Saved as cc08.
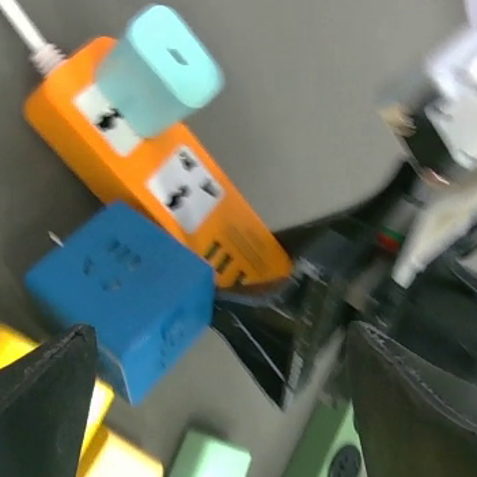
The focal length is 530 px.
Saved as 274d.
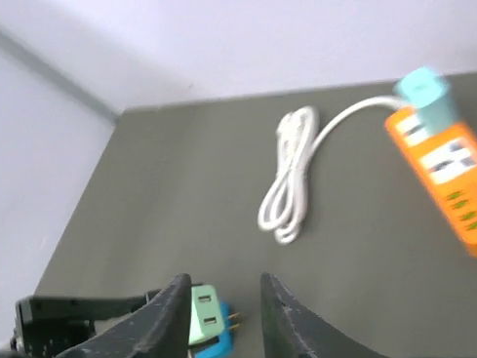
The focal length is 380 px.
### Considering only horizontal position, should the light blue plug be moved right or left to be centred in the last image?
Left

